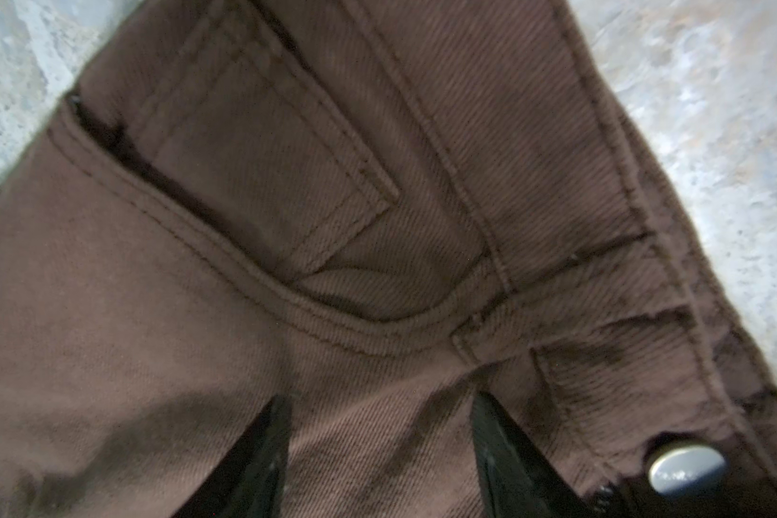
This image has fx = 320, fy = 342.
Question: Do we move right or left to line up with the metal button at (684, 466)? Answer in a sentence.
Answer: Pretty sure it's right.

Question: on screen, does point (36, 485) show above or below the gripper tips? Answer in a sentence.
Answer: Point (36, 485) appears below the gripper tips in the photo.

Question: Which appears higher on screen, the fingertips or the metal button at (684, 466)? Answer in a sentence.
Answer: In the image, the fingertips appear higher than the metal button at (684, 466).

